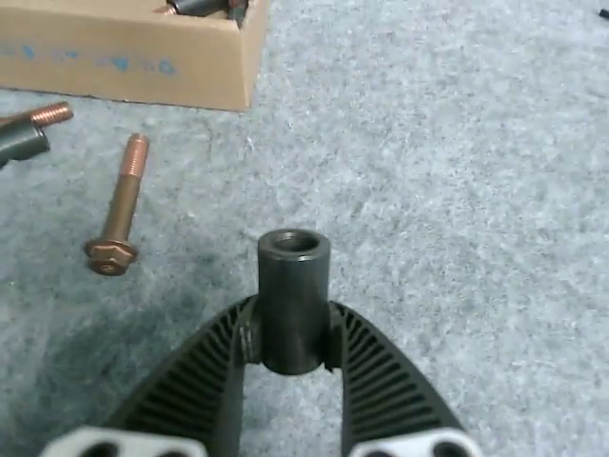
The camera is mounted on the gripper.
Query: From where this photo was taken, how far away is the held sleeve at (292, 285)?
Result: around 108 mm
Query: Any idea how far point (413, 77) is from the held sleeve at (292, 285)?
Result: around 187 mm
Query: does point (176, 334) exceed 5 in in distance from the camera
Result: yes
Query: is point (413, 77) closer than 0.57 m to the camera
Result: yes
